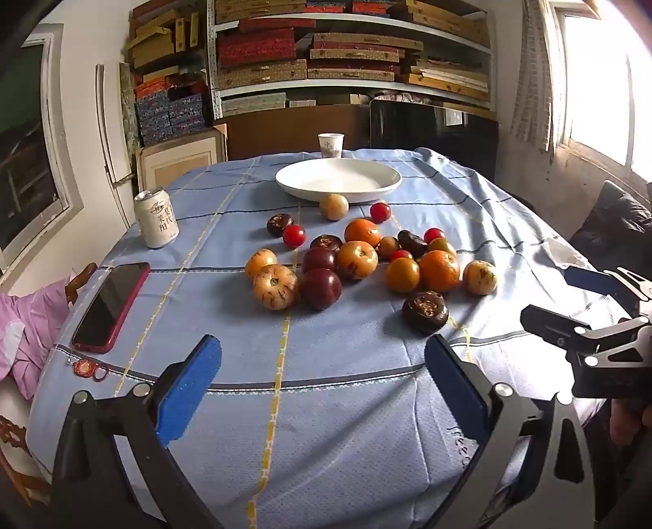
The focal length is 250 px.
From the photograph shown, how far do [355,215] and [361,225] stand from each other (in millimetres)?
106

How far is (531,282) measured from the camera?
0.831 ft

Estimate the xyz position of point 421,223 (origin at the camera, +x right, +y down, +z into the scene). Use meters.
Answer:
(0.163, -0.073, 0.383)

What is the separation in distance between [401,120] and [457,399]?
154.2 cm

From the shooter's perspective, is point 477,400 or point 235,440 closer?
point 477,400

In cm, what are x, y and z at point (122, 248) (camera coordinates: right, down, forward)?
(-36.2, -3.6, 34.8)

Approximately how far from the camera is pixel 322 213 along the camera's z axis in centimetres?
38.3

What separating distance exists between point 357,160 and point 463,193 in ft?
0.87

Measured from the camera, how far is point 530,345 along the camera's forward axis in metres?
0.17

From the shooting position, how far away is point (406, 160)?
2.363ft

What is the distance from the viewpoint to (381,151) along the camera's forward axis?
0.77m

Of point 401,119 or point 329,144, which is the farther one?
point 401,119

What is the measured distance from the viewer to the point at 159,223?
0.33m

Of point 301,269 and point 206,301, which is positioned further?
point 301,269

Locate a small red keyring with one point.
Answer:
[88,368]

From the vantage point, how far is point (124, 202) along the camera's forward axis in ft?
3.96

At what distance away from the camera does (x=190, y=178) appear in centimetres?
63.7

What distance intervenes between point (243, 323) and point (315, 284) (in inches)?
3.14
